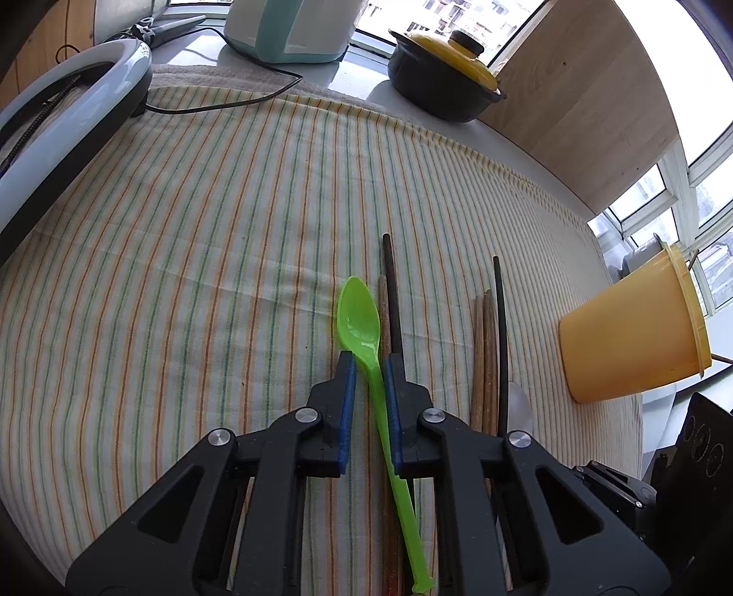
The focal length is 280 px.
Query: Compare the depth of point (x=221, y=392) and point (x=598, y=281); which is closer to the camera? Use a full sentence.
Result: Out of point (x=221, y=392) and point (x=598, y=281), closest to the camera is point (x=221, y=392).
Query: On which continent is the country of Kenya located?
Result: Africa.
Query: Estimate the distance from the camera to point (x=199, y=217). Use a full sentence.
Result: The range from the camera to point (x=199, y=217) is 124 millimeters.
Query: Camera-to-green spoon at (x=360, y=321) range? Use a full sentence.
Result: The estimated depth of the green spoon at (x=360, y=321) from the camera is 135 millimeters.
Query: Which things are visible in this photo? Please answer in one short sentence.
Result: A spoon, several chopsticks, a striped cloth, a lidded pot, a yellow-orange container, a black cable and a gripper are visible.
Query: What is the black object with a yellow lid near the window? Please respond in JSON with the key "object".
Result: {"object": "cooking pot"}
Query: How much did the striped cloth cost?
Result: The photo cannot show that.
